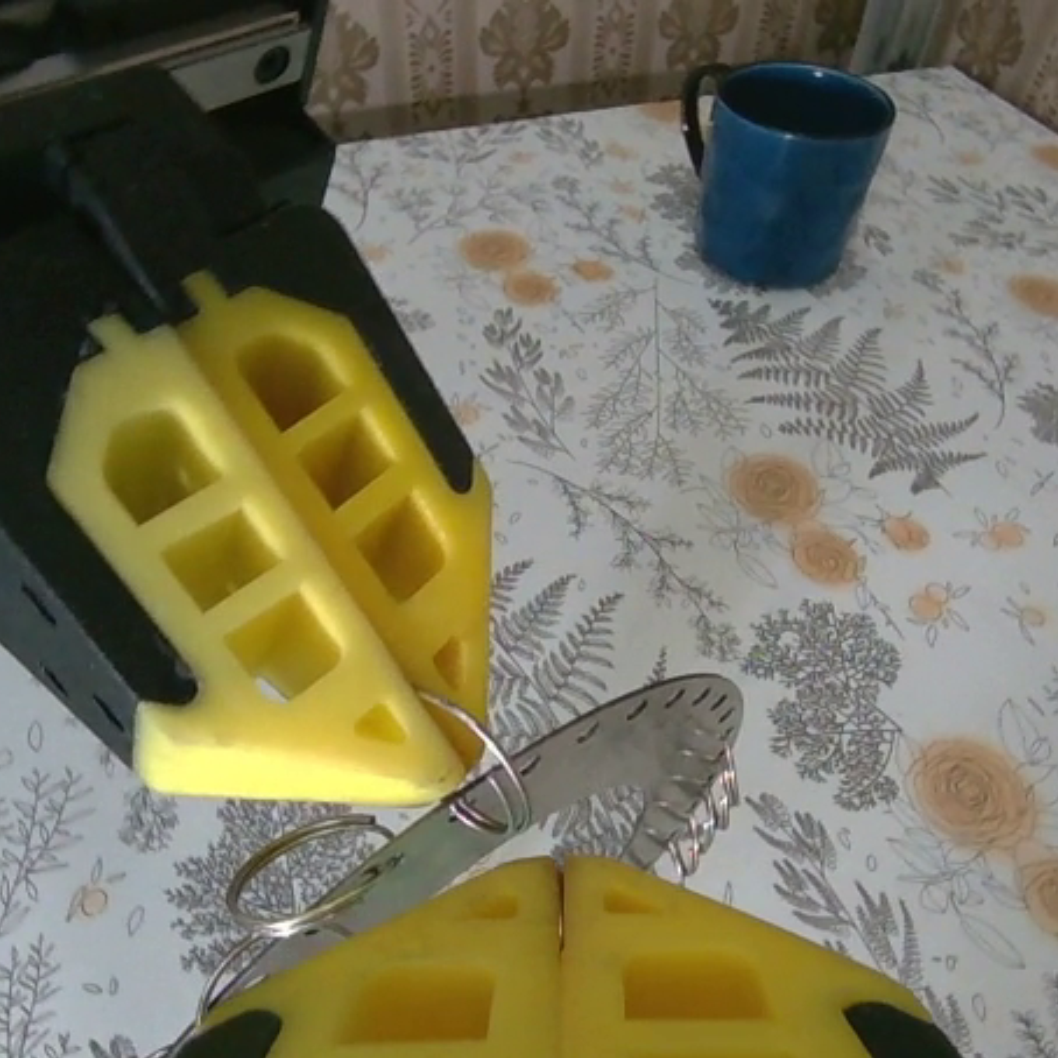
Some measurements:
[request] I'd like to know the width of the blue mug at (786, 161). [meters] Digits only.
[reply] 0.085
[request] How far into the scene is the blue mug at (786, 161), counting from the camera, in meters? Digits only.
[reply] 0.429
